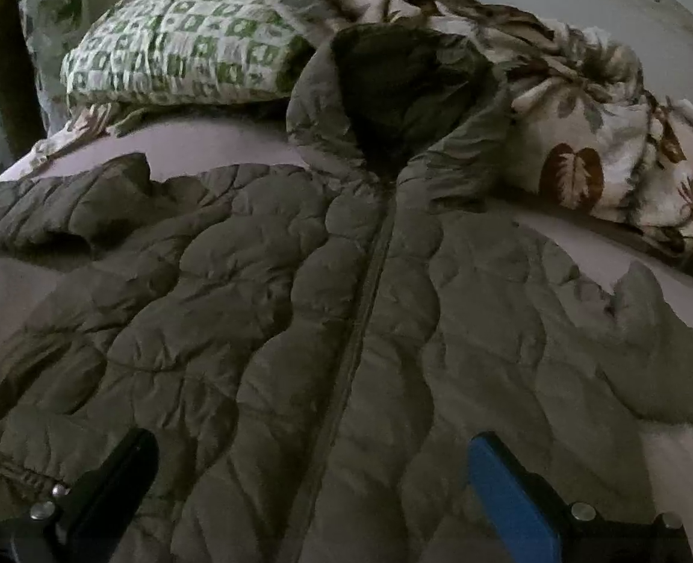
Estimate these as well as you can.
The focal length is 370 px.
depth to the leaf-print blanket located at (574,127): 19.0 in
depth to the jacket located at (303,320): 10.5 in
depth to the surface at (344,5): 19.2 in
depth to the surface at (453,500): 6.9 in
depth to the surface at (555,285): 13.4 in
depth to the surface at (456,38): 15.9 in
